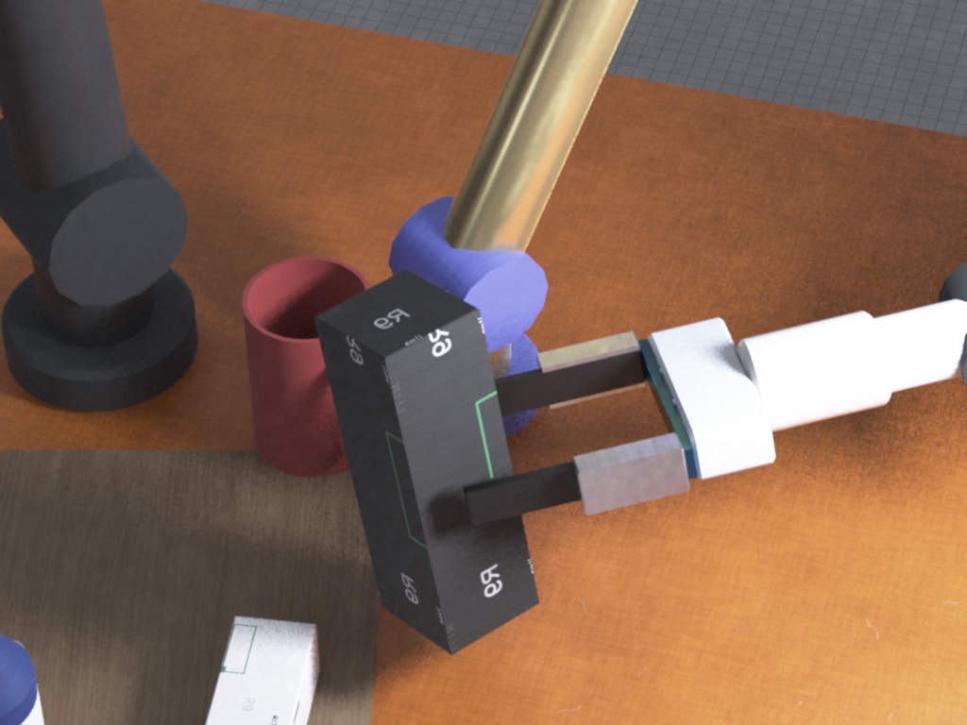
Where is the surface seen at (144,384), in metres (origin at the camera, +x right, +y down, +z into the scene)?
(-0.212, 0.014, 1.914)

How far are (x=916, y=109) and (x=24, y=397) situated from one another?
1500mm

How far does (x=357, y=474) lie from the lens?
169.6 centimetres

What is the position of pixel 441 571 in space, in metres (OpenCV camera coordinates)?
(-0.023, 0.115, 1.675)

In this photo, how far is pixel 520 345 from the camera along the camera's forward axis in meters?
1.910

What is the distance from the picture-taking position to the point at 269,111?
7.024 feet

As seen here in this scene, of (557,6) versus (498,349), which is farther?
(498,349)

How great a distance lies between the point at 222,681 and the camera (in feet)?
5.582

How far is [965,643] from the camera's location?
1772mm

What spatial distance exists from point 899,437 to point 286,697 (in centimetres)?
44.3

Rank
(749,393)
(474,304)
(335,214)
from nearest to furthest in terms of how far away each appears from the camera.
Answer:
1. (749,393)
2. (474,304)
3. (335,214)

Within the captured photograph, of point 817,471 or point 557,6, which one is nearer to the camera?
point 557,6

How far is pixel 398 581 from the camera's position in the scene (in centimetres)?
171.5

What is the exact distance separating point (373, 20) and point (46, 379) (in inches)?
58.28

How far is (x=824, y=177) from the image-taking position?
2.080m

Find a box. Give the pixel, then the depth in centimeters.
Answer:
[426,456], 163.9 centimeters

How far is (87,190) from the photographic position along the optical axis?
1.812 metres

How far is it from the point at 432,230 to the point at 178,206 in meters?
0.156
